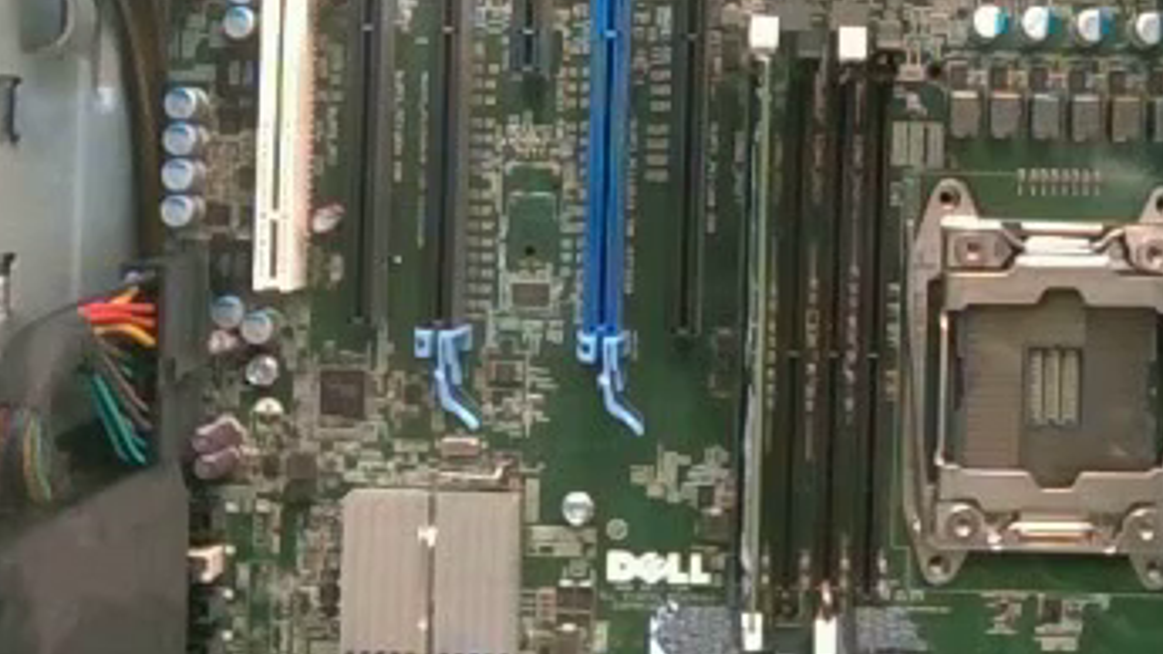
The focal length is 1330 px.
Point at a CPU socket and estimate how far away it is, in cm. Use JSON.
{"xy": [1050, 328], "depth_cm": 34.1}
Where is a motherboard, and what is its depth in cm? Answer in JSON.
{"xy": [675, 190], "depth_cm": 34.2}
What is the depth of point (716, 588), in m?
0.34
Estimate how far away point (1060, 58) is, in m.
0.34
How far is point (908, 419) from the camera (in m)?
0.34
